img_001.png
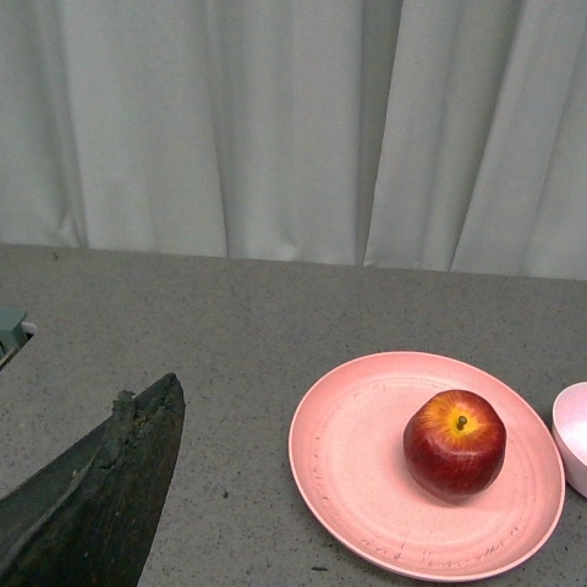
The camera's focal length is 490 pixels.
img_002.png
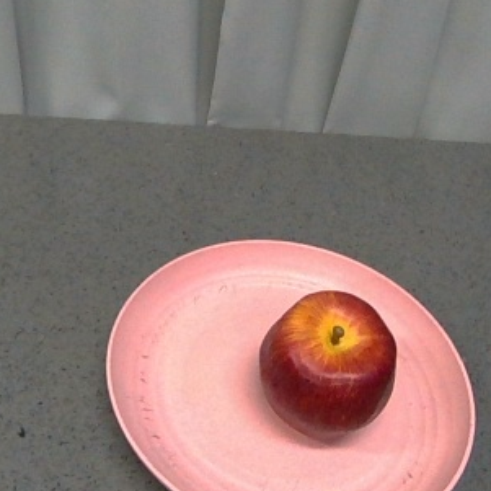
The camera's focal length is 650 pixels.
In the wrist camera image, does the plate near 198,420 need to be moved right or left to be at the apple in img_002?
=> right
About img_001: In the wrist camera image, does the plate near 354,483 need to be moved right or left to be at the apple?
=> right
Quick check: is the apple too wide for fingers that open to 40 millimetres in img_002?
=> yep
